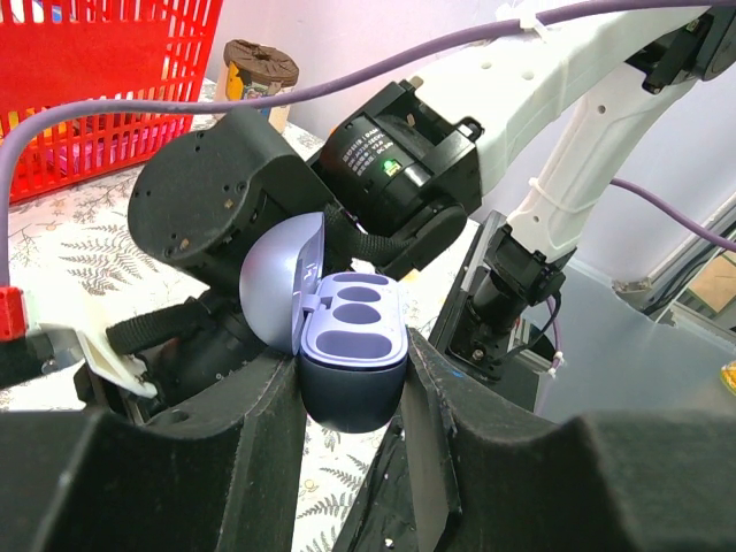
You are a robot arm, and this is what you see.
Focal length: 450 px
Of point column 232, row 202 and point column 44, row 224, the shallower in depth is point column 232, row 202.
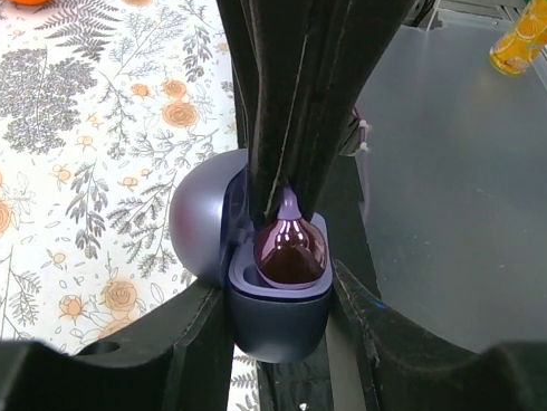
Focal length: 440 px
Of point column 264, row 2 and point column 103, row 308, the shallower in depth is point column 264, row 2.
